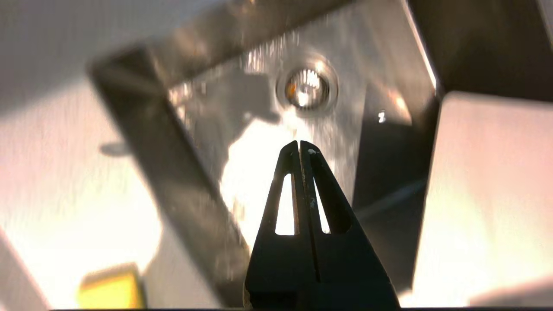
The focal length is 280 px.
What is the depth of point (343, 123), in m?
0.523
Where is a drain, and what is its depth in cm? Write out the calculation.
Location: (308, 84)
Edges: (276, 91), (336, 81)
Span in the image = √((336 - 276)² + (91 - 81)²) = 61 px
Real span ≈ 11.3 cm
Distance = focal length × real span / span in the image = 280 × 11.3 / 61 = 51.9 cm
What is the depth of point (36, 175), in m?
0.282
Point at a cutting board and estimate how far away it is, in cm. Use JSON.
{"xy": [487, 194], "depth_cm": 33.9}
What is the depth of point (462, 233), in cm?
34.1
